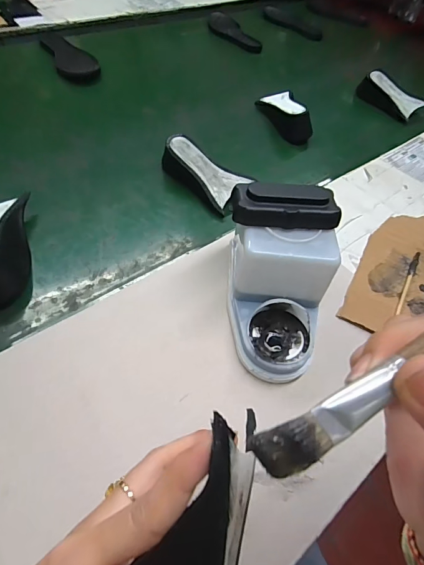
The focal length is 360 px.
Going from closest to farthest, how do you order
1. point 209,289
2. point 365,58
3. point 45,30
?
1. point 209,289
2. point 45,30
3. point 365,58

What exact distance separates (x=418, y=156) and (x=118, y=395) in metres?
0.671

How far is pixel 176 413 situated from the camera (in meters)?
0.336

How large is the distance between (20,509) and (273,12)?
1.359 m

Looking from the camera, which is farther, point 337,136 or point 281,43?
point 281,43

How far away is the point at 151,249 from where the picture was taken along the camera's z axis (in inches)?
19.21

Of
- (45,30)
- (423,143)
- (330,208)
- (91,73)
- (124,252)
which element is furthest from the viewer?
(45,30)

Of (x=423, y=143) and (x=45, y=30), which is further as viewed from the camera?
(x=45, y=30)

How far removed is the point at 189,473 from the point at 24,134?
66.3 centimetres

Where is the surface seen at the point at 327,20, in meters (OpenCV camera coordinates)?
(0.390, -0.888, 1.212)

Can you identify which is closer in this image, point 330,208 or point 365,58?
point 330,208

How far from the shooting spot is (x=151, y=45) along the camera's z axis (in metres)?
0.892

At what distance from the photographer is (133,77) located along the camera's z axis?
0.795 metres

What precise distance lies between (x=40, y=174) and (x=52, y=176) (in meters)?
0.020

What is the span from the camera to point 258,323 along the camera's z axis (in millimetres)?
378

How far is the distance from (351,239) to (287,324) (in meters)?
0.204

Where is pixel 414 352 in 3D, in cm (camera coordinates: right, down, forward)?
(7.0, 2.4, 12.4)

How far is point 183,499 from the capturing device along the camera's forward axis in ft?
0.454

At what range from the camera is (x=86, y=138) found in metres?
0.630

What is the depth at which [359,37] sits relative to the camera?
3.936 ft

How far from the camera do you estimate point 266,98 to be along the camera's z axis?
744 millimetres

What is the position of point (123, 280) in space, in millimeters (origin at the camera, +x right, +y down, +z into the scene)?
(-112, -3, 454)

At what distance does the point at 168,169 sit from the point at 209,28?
0.650 meters
